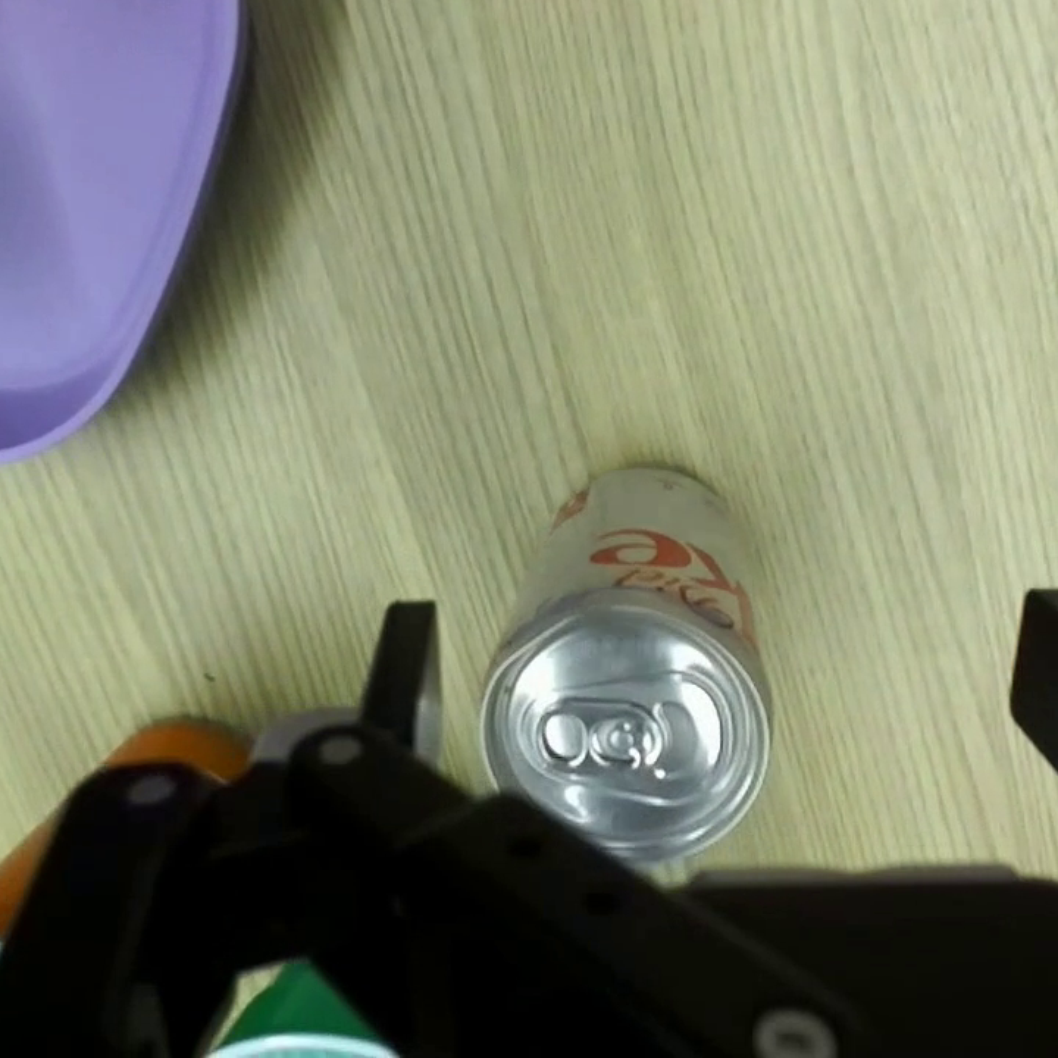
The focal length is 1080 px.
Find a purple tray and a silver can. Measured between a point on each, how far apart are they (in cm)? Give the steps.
Purple tray: pixel (37, 105), depth ≈ 29.0 cm
Silver can: pixel (625, 692), depth ≈ 19.7 cm
Difference across the image ≈ 20.8 cm
Depth difference = 29.0 - 19.7 = 9.3 cm
Distance = sqrt(difference across the image^2 + depth difference^2) = sqrt(20.8^2 + 9.3^2) = 22.8 cm
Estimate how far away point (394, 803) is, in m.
0.105
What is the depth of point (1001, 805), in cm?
30.7
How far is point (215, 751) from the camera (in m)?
0.325
